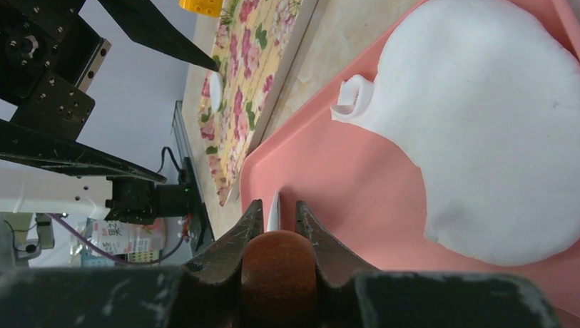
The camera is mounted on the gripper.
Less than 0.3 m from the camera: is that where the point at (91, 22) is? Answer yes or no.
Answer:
No
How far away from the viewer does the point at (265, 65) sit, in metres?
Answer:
0.327 m
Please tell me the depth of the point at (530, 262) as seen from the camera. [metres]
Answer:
0.115 m
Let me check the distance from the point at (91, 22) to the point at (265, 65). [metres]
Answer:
0.504 m
